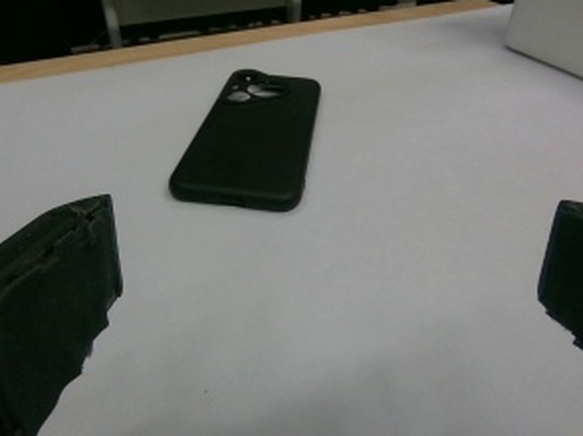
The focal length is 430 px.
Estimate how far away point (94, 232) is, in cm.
7.7
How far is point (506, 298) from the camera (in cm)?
20.3
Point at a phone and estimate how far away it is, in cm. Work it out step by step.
Position in the image: (248, 139)
Edges: (197, 131), (307, 150)
Apparent size = √((307 - 197)² + (150 - 131)²) = 112 px
Actual size ≈ 7.5 cm
Depth = focal length × actual size / apparent size = 430 × 7.5 / 112 = 28.8 cm
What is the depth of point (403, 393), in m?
0.166
